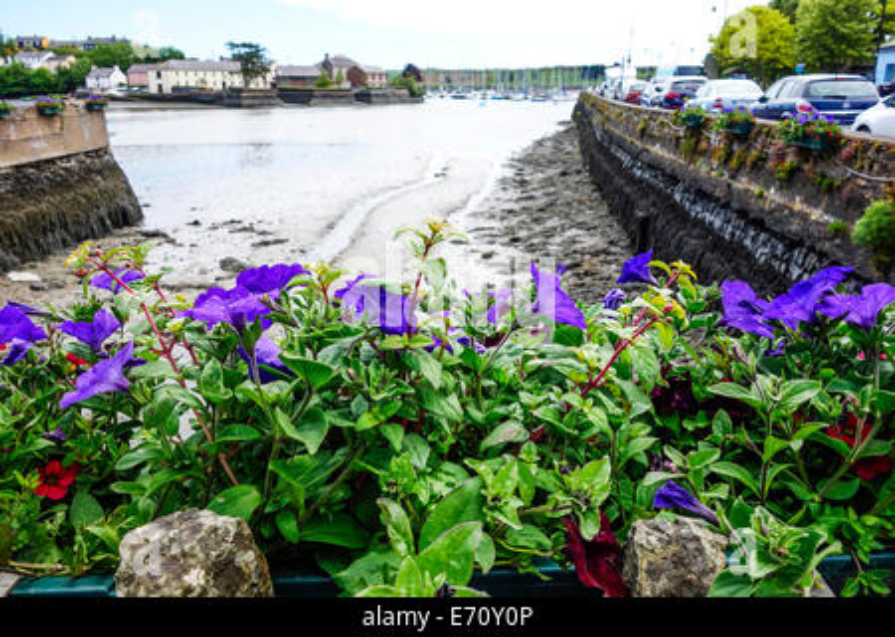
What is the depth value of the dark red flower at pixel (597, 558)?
Roughly 76.1 cm.
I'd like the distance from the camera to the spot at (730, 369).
Roughly 84.3 cm.
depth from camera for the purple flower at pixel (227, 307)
Roughly 76.8 cm.
